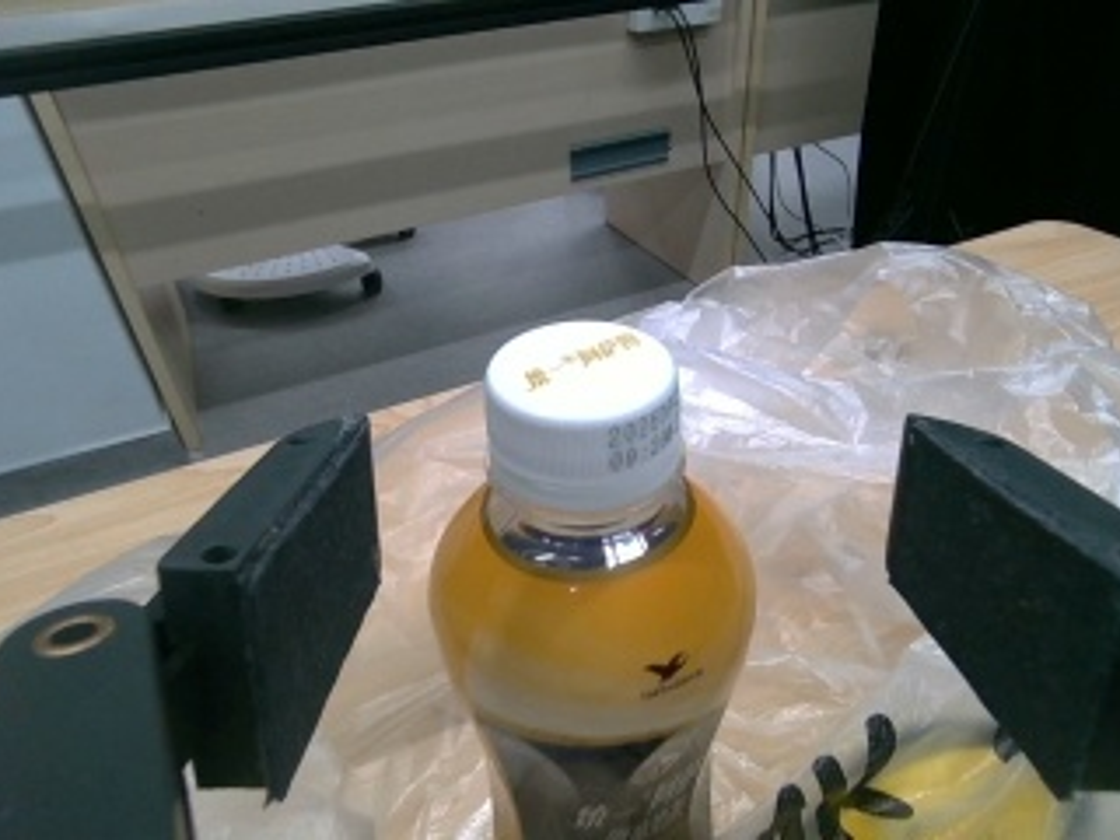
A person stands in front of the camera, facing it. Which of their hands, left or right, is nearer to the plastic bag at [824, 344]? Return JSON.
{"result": "left"}
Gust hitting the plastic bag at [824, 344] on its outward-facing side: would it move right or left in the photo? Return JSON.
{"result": "left"}
